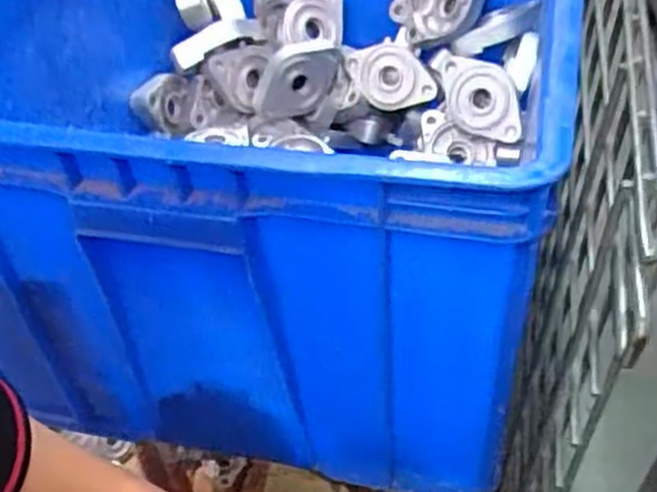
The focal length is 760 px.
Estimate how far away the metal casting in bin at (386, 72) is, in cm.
78.9
